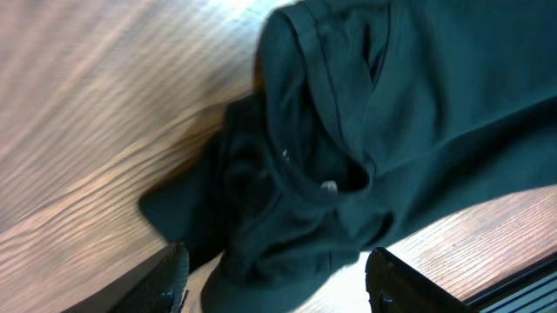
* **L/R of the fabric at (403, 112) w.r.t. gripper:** Right.
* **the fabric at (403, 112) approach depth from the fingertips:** 0.112 meters.
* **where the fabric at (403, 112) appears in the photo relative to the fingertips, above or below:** Above.
